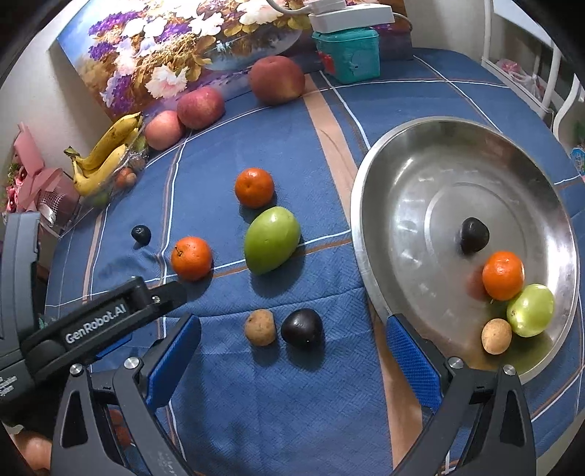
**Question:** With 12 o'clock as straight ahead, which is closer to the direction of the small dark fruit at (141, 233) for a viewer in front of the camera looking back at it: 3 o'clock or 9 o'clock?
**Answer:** 3 o'clock

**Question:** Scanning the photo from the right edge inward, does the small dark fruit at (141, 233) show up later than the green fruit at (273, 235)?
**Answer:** yes

